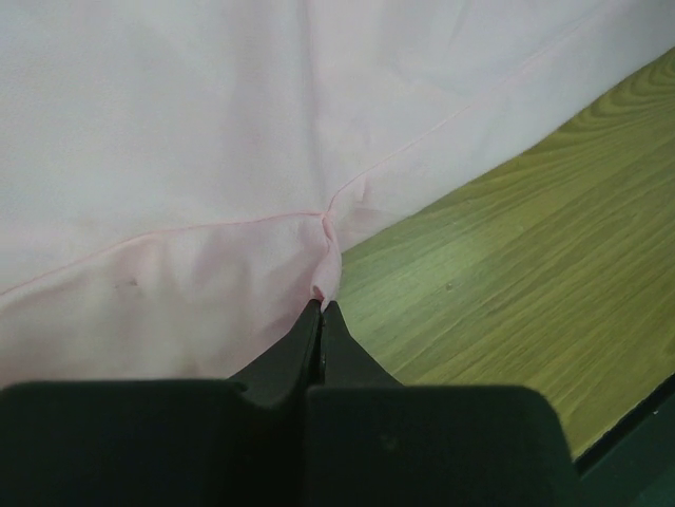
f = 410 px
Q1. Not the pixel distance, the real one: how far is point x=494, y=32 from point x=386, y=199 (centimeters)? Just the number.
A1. 11.9

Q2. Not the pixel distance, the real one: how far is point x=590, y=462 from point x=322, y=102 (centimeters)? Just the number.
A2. 26.8

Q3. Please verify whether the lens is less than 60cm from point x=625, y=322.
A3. yes

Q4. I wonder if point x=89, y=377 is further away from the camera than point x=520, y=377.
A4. no

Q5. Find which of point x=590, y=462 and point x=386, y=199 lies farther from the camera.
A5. point x=590, y=462

